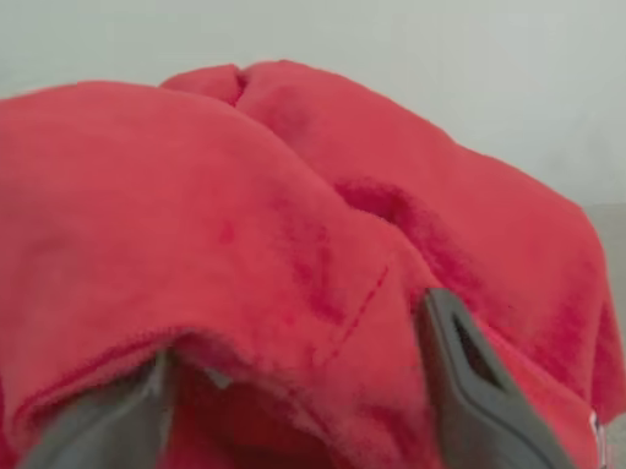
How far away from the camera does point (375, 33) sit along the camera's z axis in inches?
22.46

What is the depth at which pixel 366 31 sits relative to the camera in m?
0.56

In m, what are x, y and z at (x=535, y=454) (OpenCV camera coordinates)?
(0.027, 0.027, 0.072)

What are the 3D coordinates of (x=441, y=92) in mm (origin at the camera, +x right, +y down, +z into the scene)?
(135, -150, 641)

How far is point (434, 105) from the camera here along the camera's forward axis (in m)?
0.65

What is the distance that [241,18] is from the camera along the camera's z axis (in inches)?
19.97

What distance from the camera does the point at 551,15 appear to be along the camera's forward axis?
65.1 cm

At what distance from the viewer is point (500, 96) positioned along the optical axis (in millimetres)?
679

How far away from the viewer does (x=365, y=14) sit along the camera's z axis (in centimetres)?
55.5

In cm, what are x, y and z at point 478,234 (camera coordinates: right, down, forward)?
(3.8, 0.0, 13.8)

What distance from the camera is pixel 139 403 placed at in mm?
80

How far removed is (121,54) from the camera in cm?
47.9
